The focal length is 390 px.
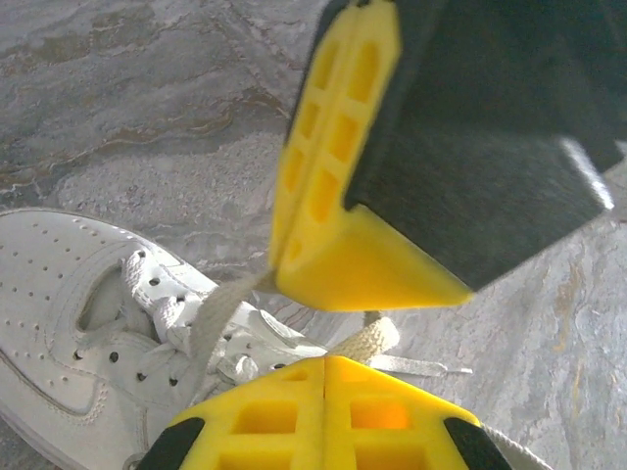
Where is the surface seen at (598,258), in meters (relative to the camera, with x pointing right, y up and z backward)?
(0.222, -0.018, -0.302)

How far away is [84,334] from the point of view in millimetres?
139

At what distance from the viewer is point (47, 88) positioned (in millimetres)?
261

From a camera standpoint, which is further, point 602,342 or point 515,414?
point 602,342

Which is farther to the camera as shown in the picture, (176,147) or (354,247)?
(176,147)

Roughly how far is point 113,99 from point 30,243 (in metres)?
0.149

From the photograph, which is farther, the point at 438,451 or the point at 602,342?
the point at 602,342

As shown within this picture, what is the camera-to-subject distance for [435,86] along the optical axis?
53 millimetres

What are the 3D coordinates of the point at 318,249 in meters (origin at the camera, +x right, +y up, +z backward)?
(0.000, -0.002, -0.070)

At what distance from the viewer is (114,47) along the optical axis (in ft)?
0.950

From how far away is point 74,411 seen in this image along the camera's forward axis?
0.142 metres

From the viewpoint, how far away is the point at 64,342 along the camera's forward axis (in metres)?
0.140

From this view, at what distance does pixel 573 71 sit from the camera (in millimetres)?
61

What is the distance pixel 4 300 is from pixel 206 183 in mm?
132

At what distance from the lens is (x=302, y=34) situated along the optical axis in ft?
1.121

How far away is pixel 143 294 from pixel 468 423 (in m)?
0.121

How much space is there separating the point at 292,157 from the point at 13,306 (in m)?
0.132
